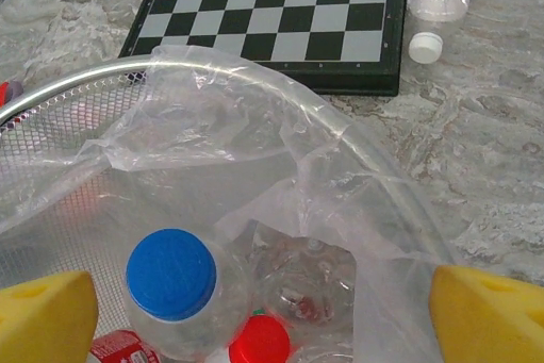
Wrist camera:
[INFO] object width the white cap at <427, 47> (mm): 32
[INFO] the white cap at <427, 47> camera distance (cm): 41.6
